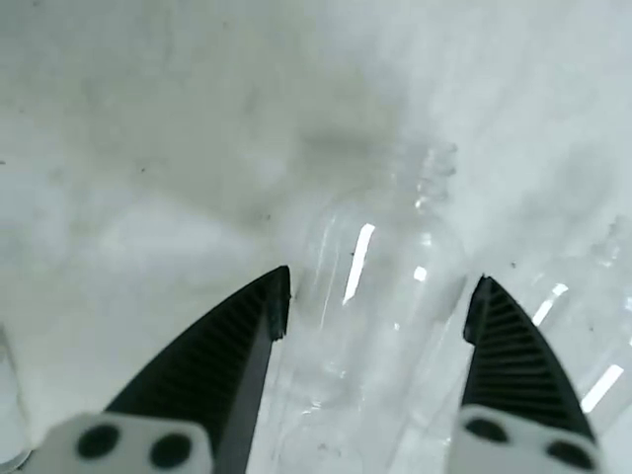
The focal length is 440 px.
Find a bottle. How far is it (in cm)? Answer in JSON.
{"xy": [382, 280], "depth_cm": 14.7}
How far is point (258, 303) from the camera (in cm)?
11.9
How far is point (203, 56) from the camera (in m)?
0.118
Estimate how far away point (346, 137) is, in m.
0.128
